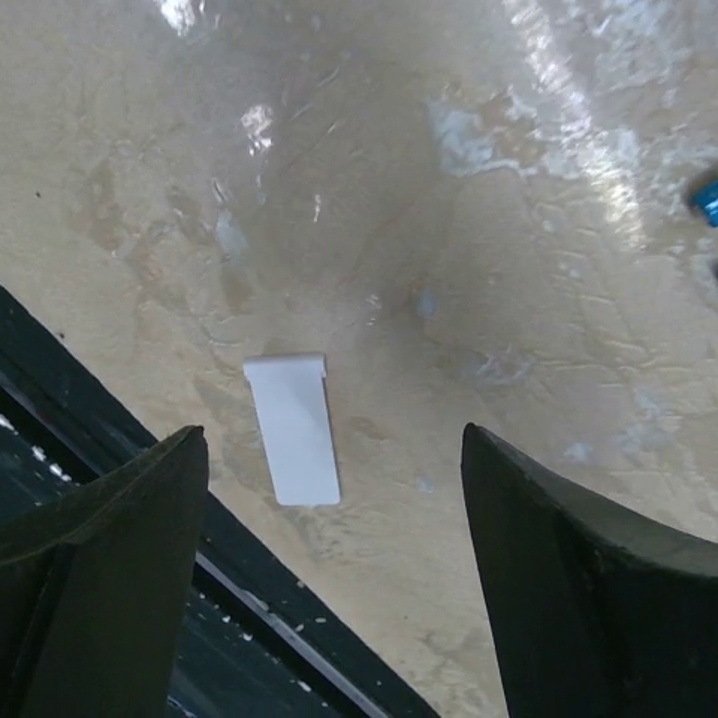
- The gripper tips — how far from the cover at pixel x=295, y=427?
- 5.5 cm
